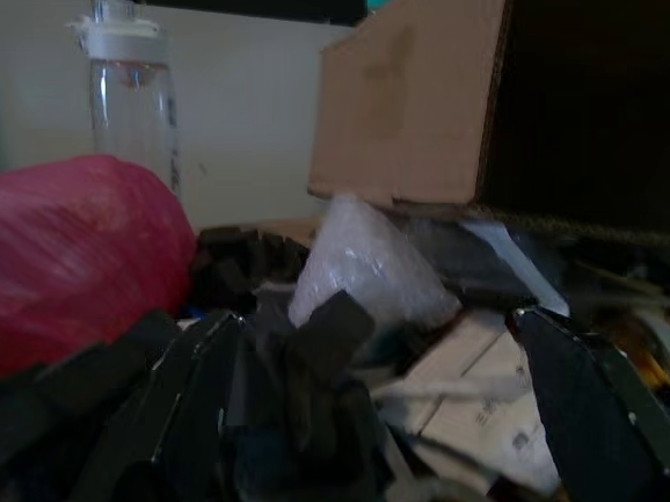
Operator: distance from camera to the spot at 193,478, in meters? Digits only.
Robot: 0.074
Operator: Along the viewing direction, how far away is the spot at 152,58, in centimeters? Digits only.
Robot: 40.8
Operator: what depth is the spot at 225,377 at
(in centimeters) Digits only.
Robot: 9.5
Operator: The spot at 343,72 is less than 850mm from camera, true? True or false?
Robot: true
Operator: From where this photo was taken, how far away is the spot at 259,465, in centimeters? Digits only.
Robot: 15.8
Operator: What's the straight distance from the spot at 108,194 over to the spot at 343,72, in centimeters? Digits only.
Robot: 18.5
